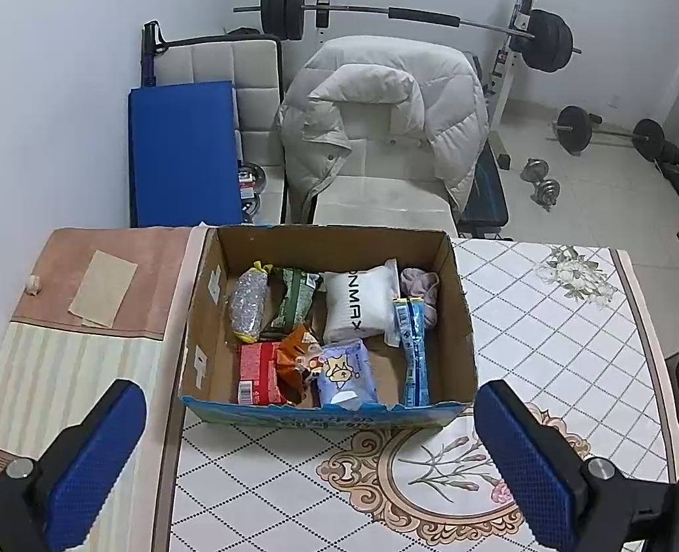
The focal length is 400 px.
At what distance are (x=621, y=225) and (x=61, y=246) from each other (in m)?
2.358

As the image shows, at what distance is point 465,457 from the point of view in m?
0.480

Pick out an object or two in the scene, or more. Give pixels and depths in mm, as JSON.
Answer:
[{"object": "patterned tablecloth", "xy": [370, 528], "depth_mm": 424}, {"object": "cardboard box", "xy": [328, 414], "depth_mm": 410}]

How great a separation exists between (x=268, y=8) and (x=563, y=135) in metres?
1.832

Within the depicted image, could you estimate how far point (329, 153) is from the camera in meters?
1.079

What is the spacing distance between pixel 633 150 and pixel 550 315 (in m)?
2.601

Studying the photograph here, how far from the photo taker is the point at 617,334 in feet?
1.954

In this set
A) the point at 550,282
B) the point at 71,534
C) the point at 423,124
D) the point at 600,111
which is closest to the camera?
the point at 71,534

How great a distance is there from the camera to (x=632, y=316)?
61.7 cm

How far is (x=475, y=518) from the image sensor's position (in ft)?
1.417

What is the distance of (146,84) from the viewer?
3.109 feet

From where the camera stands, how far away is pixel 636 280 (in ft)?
2.183

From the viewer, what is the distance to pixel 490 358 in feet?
1.849

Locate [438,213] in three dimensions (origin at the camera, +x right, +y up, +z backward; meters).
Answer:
(0.288, 0.179, -1.130)

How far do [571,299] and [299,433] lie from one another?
511 mm

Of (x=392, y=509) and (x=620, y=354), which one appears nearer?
(x=392, y=509)

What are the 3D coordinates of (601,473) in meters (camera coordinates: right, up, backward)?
(0.059, -0.043, -0.067)

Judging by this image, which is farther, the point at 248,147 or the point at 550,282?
the point at 248,147
